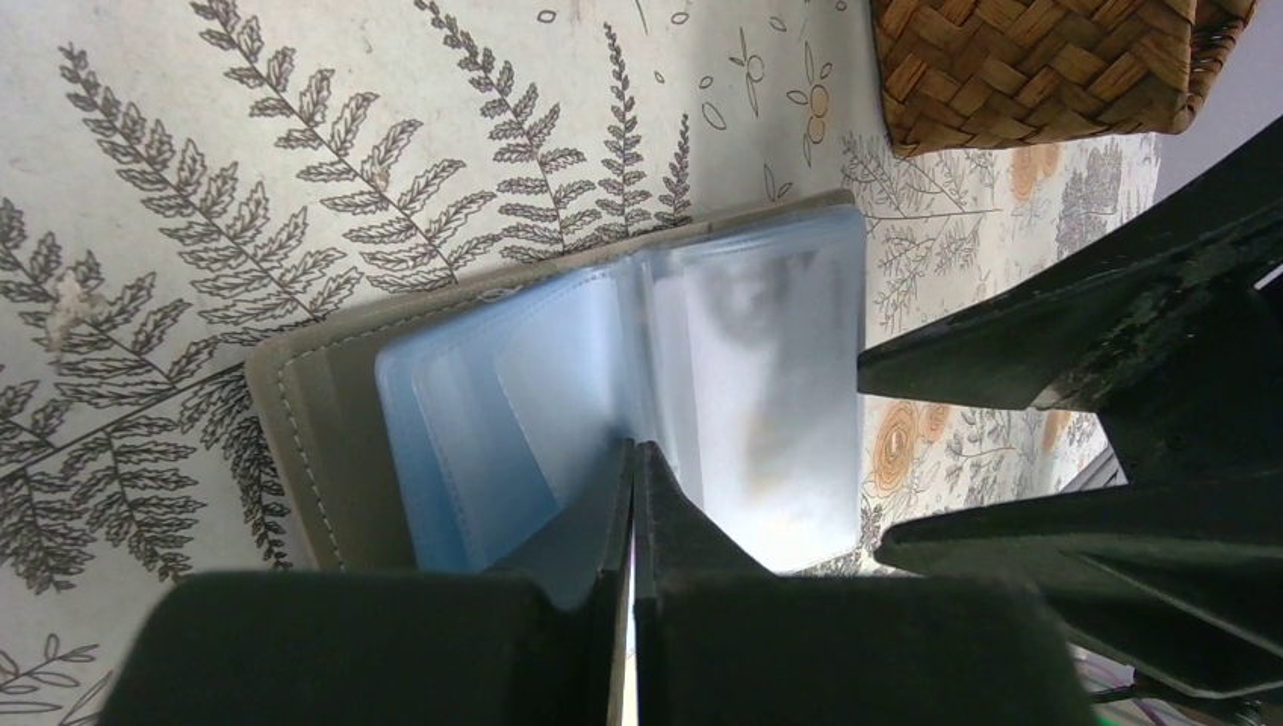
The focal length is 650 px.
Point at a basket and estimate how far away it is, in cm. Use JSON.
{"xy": [1008, 71], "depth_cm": 18.3}
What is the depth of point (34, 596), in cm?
8.4
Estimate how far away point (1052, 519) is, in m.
0.125
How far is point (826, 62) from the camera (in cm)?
18.7
